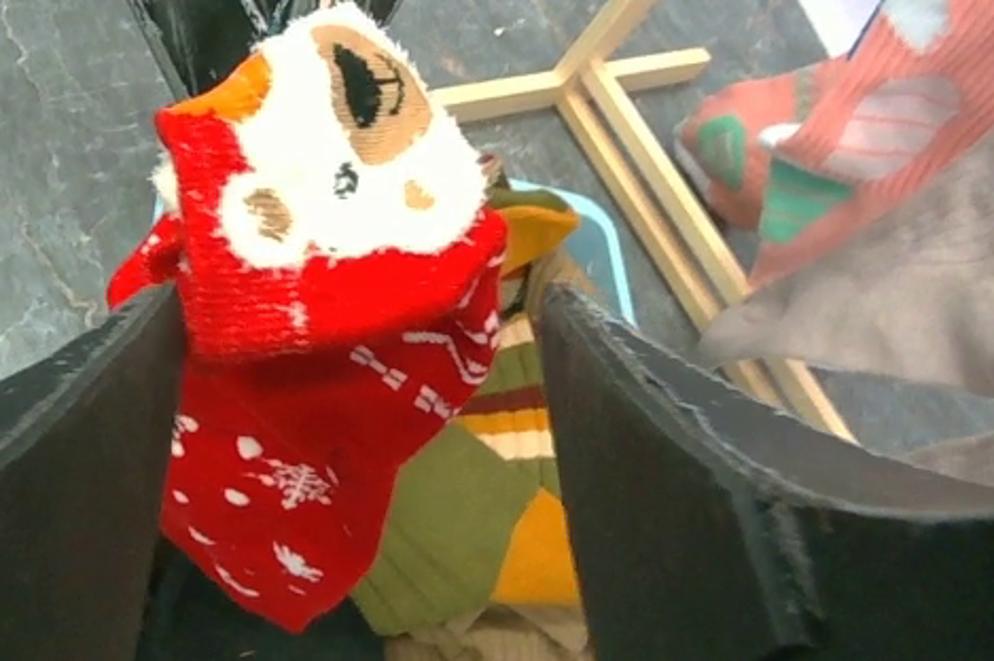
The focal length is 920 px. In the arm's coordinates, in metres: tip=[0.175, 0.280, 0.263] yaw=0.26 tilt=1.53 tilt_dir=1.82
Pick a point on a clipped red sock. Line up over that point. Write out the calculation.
Clipped red sock: at (327, 238)
Going straight down, the gripper lands at: (360, 300)
Gap right in the picture ≈ -0.010 m
Gap up in the picture ≈ 0.003 m
Picture right, in the arm's axes = (cos(yaw), sin(yaw)) = (cos(0.26), sin(0.26)) = (0.966, 0.257)
Picture up, in the arm's axes = (-sin(yaw), cos(yaw)) = (-0.257, 0.966)
Move = gap right × picture right + gap up × picture up = -0.010 × (0.966, 0.257) + 0.003 × (-0.257, 0.966) = (-0.010, 0.000) m
New position = tip + move = (0.175, 0.280) + (-0.010, 0.000) = (0.165, 0.280) m
Distance to move = √((-0.010)² + 0.000²) = 0.010 m
Lined up before moving (within 0.02 m)? 0.010 < 0.02, so yes
